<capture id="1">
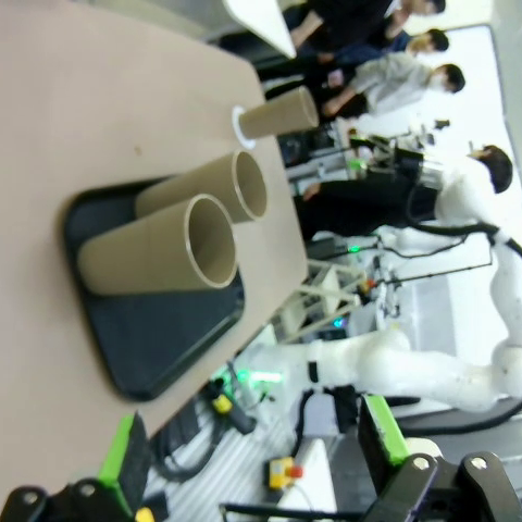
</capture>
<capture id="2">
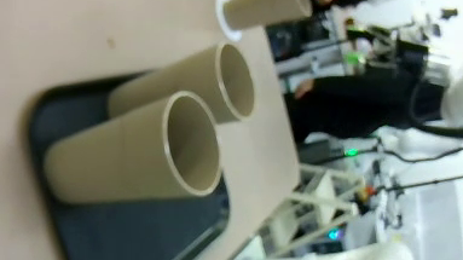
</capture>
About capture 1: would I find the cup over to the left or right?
left
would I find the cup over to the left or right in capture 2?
left
